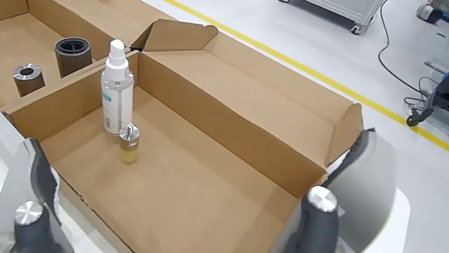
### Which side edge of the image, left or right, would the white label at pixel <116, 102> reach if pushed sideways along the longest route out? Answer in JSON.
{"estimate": "right"}

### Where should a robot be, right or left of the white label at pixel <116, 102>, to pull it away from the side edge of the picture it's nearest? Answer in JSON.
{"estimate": "right"}

